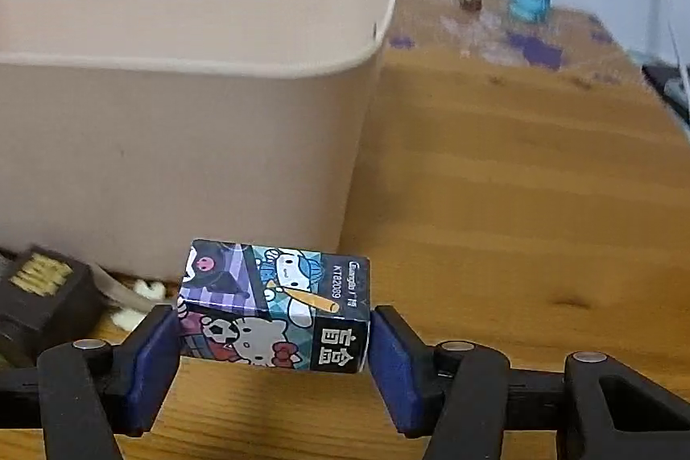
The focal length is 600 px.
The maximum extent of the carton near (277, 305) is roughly forty-three millimetres.
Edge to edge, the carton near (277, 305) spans twenty-nine millimetres.
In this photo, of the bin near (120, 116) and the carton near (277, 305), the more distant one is the bin.
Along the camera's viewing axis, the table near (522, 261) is two hundred ninety-one millimetres out.
